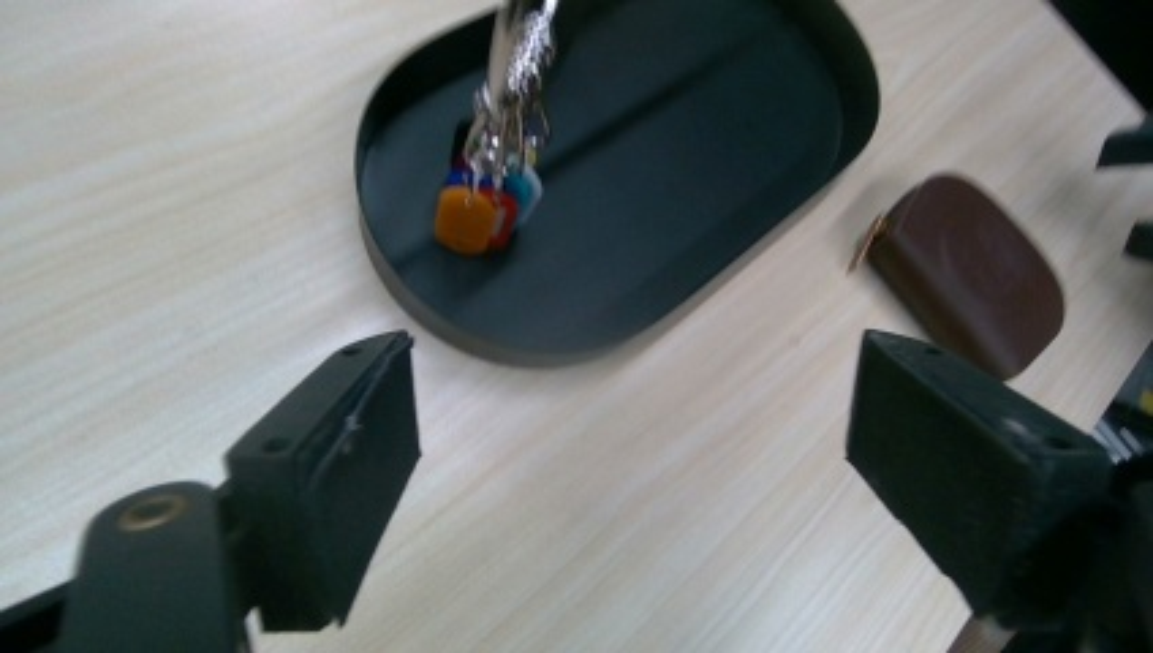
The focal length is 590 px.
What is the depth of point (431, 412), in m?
0.232
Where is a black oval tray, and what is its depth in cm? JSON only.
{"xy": [711, 96], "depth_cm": 32.0}
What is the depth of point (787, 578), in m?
0.255
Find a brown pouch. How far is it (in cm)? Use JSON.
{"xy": [966, 273], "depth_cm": 29.9}
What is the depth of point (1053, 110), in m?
0.411
